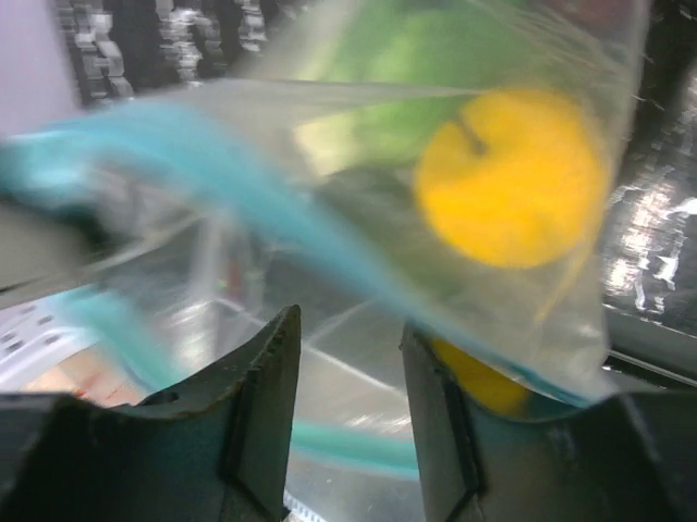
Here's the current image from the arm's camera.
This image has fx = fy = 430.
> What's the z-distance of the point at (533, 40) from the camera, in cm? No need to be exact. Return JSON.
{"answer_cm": 25}
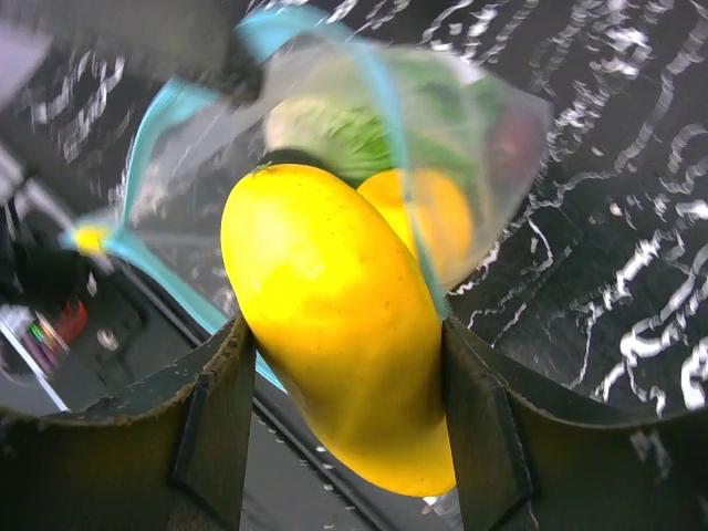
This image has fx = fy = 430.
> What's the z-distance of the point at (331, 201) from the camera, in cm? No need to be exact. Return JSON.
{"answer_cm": 12}
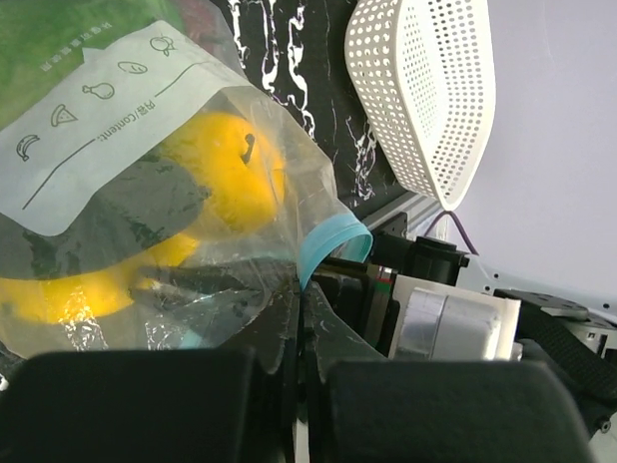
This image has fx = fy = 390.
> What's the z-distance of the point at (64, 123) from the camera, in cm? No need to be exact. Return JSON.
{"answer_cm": 16}
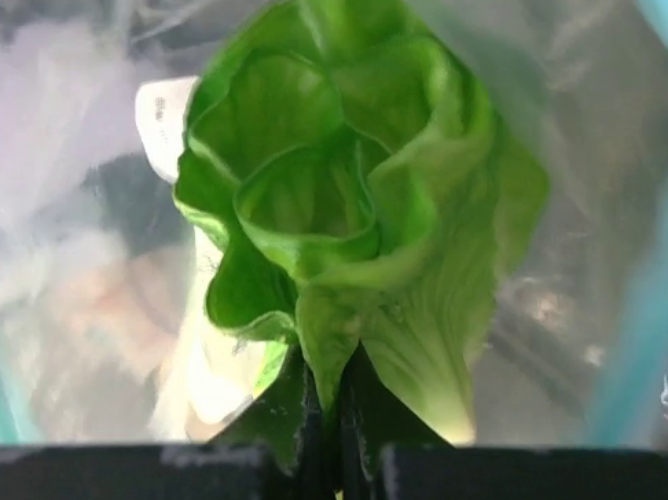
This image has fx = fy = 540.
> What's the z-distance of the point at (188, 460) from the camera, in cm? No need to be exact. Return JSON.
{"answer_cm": 3}
